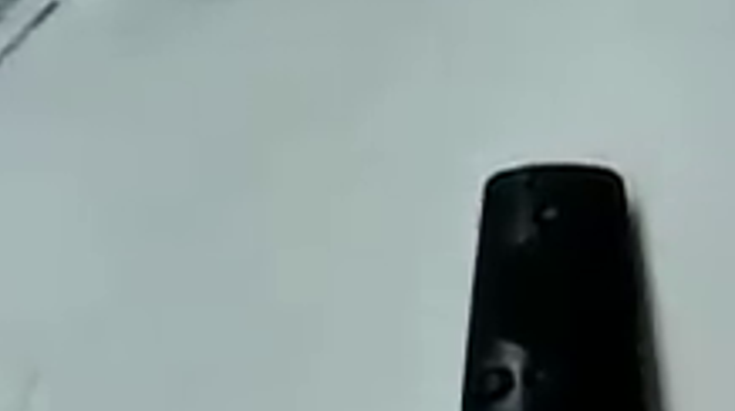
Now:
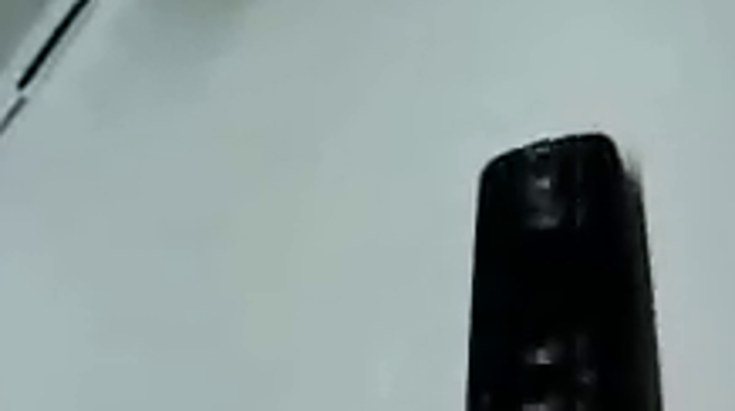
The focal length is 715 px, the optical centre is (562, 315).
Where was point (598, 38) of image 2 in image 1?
[542, 60]
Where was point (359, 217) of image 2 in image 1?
[303, 180]
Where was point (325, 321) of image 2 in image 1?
[253, 264]
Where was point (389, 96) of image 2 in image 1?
[358, 77]
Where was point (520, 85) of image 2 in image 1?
[465, 90]
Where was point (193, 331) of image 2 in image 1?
[148, 251]
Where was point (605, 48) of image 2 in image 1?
[545, 71]
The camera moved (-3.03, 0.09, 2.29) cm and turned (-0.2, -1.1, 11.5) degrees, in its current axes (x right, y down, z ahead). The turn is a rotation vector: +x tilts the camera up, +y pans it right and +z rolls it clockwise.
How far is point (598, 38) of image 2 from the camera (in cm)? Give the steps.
Match in image 1: (542, 60)
Lens distortion: too large to triangulate
Estimated depth ≈ 20.8 cm
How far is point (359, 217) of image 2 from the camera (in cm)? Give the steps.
Match in image 1: (303, 180)
Lens distortion: too large to triangulate
Estimated depth ≈ 21.4 cm
